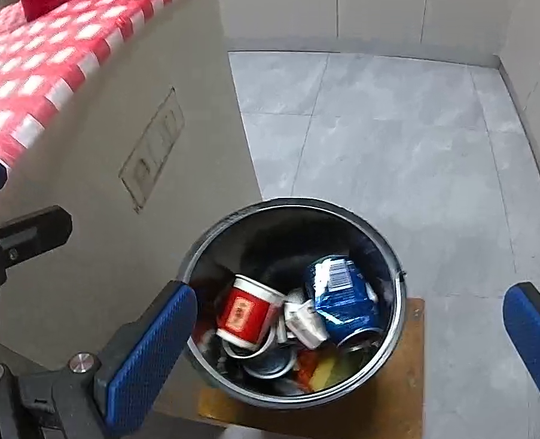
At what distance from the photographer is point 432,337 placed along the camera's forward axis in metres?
0.928

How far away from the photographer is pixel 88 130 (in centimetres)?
38.1

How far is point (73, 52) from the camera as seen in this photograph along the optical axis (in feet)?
1.157

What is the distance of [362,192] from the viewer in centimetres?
124.9

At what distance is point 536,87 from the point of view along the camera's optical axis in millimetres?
1095

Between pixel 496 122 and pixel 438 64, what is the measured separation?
0.494m

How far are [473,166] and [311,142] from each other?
2.121 ft

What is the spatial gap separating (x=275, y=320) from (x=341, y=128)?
114.6 cm

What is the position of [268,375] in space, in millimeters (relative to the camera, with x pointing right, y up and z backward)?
(-10, -216, -480)

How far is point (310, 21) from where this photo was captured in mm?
1659

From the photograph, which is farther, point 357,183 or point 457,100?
point 457,100

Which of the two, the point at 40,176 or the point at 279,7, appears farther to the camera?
the point at 279,7

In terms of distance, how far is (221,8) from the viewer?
169.9 cm

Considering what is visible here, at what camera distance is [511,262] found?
0.994 meters

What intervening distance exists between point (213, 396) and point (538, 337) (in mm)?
558

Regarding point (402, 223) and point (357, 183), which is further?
point (357, 183)

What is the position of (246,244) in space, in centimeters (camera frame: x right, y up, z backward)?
(-3.1, -3.1, -46.4)
